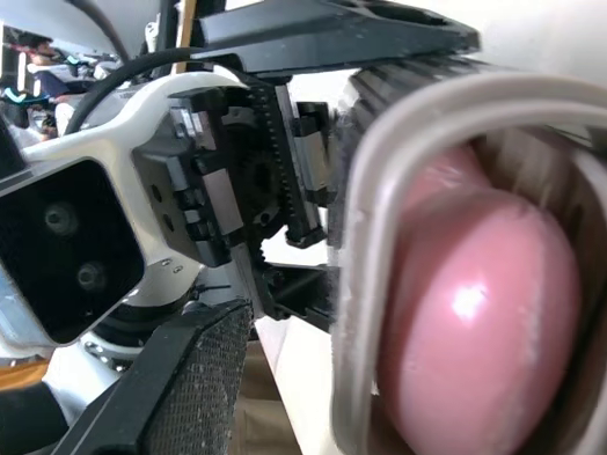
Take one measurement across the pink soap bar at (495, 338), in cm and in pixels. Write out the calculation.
Real size: about 2.5 cm
Edge pixels: (385, 321), (570, 351)
Apparent size = sqrt((570 - 385)^2 + (351 - 321)^2) = 187 px
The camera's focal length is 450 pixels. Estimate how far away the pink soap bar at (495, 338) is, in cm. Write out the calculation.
Depth = focal length * real size / apparent size = 450 * 2.5 / 187 = 6.0 cm
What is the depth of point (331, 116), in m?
0.14
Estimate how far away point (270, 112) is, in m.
0.13
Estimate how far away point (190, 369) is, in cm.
6.9
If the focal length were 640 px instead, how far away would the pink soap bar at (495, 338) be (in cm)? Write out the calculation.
Depth = focal length * real size / apparent size = 640 * 2.5 / 187 = 8.6 cm
